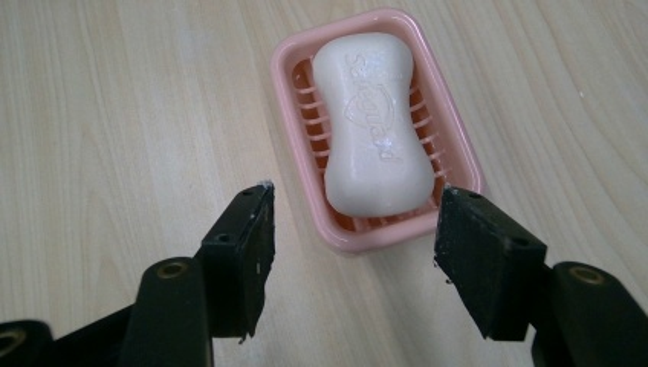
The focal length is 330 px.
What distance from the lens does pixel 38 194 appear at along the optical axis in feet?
0.675

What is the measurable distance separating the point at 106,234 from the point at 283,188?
0.361 feet

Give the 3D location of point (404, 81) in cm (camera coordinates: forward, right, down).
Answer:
(15.7, 3.8, -4.8)

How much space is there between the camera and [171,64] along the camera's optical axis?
0.717 feet

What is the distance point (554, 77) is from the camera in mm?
199

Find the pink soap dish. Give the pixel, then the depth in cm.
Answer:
(460,162), 16.2 cm

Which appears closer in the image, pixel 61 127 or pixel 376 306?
pixel 376 306

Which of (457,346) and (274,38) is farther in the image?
(274,38)

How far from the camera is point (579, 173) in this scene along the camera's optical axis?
0.613 ft

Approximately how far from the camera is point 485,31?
208mm

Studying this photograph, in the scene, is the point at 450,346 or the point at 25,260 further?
the point at 25,260

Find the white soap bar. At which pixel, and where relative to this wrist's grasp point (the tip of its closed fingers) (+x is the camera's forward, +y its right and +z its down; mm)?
[370, 129], offset (38, 12, -31)

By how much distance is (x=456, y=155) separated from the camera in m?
0.165

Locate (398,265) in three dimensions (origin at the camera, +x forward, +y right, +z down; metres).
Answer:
(0.183, 0.041, 0.045)

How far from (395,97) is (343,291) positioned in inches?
4.13

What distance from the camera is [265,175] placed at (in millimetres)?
198

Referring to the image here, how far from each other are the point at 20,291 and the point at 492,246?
25.2cm

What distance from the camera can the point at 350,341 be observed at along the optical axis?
0.576ft

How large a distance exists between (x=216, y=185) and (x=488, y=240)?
16.1 cm
